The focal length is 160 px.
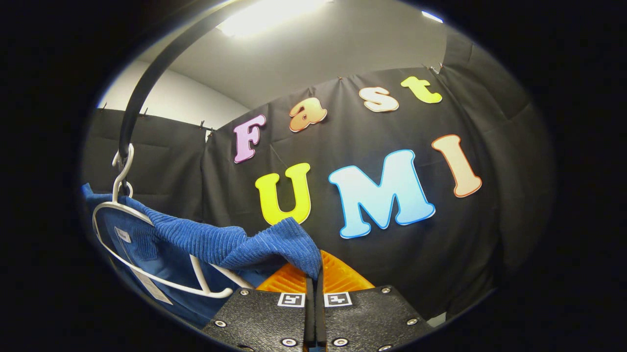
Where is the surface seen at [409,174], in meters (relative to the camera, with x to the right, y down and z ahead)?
(0.342, -0.022, 0.497)

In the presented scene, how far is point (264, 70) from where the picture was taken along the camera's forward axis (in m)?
1.72

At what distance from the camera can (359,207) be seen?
1.790 feet

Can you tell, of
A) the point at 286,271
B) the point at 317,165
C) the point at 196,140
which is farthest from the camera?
the point at 196,140

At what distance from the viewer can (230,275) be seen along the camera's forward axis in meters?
0.11

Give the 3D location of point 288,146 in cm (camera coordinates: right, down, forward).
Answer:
(-14.2, -20.1, 82.0)

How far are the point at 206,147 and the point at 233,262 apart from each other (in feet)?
4.39

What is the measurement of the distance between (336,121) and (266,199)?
0.58m

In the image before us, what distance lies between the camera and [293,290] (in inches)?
2.90

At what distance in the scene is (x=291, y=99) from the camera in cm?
91.4

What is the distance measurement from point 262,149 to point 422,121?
88.4 cm

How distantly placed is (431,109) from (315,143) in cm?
64.9

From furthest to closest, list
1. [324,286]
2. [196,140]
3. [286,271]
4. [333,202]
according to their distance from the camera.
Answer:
[196,140], [333,202], [286,271], [324,286]

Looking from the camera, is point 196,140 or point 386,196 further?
point 196,140

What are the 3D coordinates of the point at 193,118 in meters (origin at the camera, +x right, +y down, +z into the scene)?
(-1.435, -0.831, 1.302)

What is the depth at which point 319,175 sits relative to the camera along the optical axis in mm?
685

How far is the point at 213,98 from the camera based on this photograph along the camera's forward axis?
168.7cm

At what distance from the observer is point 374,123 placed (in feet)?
2.10

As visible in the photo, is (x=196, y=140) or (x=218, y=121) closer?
(x=196, y=140)

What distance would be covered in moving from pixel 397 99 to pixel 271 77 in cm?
219.7

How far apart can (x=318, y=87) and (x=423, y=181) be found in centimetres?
86.7

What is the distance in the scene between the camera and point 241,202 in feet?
2.73

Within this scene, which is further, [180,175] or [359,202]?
[180,175]
